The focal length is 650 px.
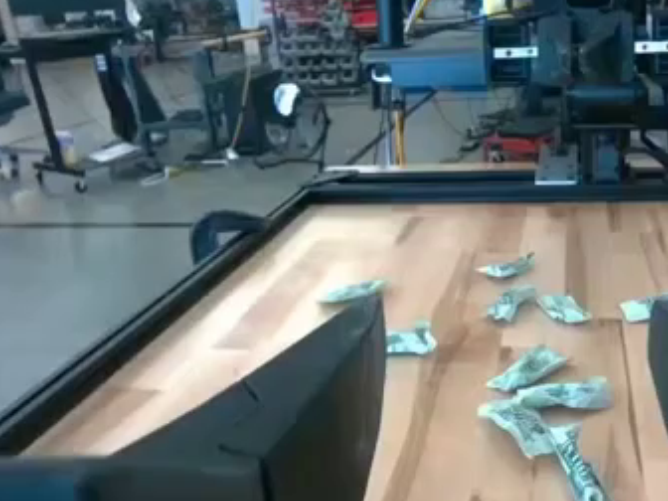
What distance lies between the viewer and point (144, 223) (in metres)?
3.119

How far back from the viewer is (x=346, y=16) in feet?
11.166

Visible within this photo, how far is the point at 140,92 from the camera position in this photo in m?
3.711

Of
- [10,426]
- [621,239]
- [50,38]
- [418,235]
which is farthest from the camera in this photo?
[50,38]

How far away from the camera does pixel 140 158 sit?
12.400 feet

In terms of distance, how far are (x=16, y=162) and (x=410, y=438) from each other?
4.144 m

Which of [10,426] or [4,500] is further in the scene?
[10,426]

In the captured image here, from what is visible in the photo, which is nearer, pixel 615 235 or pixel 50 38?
pixel 615 235

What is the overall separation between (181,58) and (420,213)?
3.516 meters

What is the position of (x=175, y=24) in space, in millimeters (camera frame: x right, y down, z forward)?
(-880, -1299, 3859)

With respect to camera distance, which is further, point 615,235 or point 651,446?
point 615,235

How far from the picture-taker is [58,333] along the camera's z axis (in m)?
2.269

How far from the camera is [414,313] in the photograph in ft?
1.577

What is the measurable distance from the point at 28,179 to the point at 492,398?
4143mm

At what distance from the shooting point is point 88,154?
12.892 feet

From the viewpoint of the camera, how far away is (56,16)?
3.513 meters

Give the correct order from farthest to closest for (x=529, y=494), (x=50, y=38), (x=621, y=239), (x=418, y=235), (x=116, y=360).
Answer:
(x=50, y=38) > (x=418, y=235) > (x=621, y=239) > (x=116, y=360) > (x=529, y=494)

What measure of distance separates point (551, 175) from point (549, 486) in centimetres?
42.0

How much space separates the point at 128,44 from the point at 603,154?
349.3 centimetres

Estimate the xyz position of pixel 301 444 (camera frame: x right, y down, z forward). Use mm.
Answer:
(-3, 20, 69)

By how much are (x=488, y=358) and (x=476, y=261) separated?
0.145 meters

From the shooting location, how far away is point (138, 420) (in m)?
0.402

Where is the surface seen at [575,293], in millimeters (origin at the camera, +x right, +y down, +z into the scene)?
(183, 33, 467)
